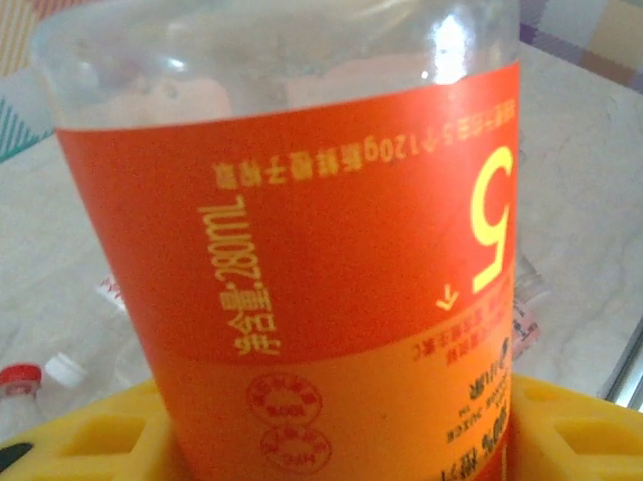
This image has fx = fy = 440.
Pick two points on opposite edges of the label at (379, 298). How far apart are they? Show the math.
Physical size: about 5.4 cm
Opposite edges: (138, 333), (513, 279)
Size in pixels = sqrt((513 - 138)^2 + (333 - 279)^2) = 379 px
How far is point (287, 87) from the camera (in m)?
0.045
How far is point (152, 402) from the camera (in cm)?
7.5
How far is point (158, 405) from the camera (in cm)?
7.4
